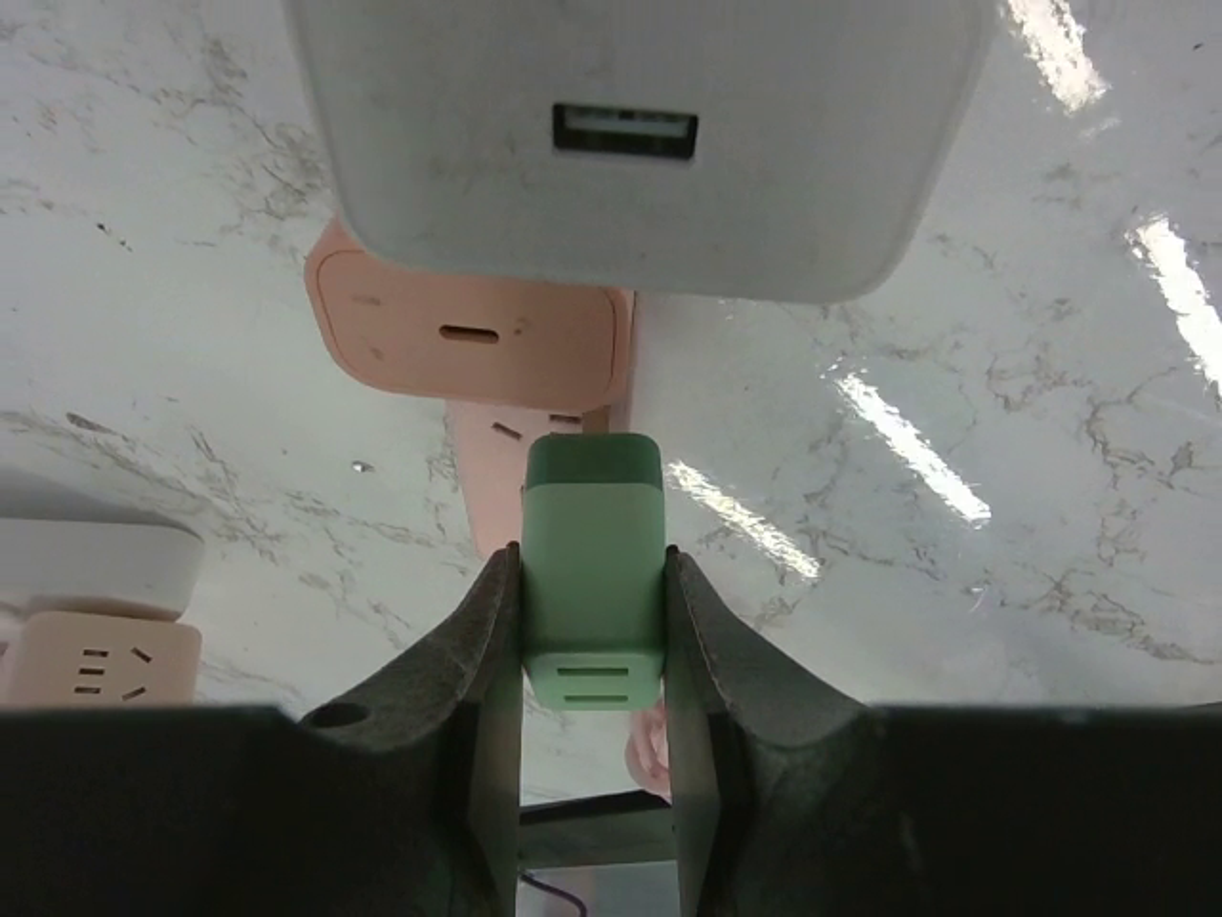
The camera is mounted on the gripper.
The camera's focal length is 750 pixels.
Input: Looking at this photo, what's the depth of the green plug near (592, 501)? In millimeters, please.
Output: 138 mm
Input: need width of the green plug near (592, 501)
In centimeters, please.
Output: 2.5 cm
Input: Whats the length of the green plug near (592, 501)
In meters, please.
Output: 0.052 m
